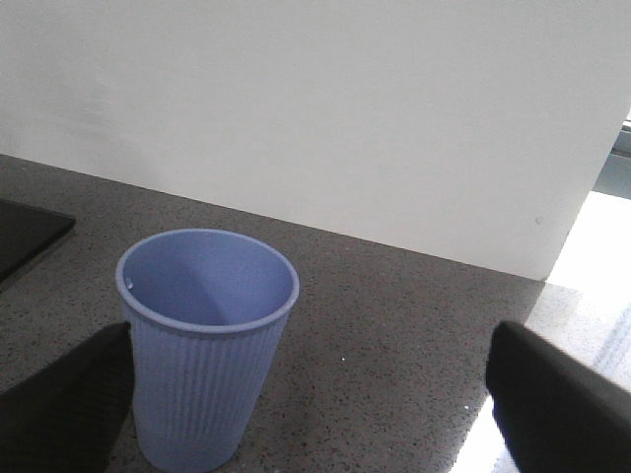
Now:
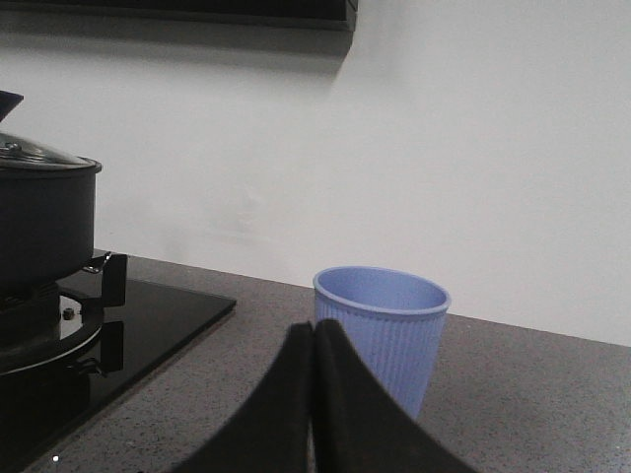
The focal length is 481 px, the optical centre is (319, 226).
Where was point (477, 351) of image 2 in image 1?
[349, 284]
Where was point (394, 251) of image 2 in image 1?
[276, 161]
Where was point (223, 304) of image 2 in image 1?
[55, 226]
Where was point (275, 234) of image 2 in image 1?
[133, 129]
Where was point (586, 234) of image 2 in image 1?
[478, 159]
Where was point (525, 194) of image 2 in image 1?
[422, 109]
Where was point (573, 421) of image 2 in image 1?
[429, 374]
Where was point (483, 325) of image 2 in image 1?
[362, 248]
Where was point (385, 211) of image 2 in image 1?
[268, 113]
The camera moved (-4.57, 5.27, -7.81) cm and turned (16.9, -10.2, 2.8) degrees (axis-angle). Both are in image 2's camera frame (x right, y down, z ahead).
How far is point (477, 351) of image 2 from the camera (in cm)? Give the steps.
In image 1: (349, 284)
Lens distortion: small
Corrected for the turn = (349, 284) rotated by (-16.9, 10.2, -2.8) degrees = (451, 438)
Parallax in y = 438 - 351 = 87 px
Pixels from centre = 438 - 226 = 212 px
Depth = (focal length · move down - pixels from centre · move ahead) / parallax = (481 · 5.27 - 212 · (-7.81)) / 87 = (2534.87 - (-1655.72)) / 87 = 4190.59 / 87 = 48.2 cm
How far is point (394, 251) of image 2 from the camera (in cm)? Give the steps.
In image 1: (276, 161)
Lens distortion: small
Corrected for the turn = (276, 161) rotated by (-16.9, 10.2, -2.8) degrees = (363, 304)
Parallax in y = 304 - 251 = 53 px
Pixels from centre = 304 - 226 = 78 px
Depth = (focal length · move down - pixels from centre · move ahead) / parallax = (481 · 5.27 - 78 · (-7.81)) / 53 = (2534.87 - (-609.18)) / 53 = 3144.05 / 53 = 59.3 cm
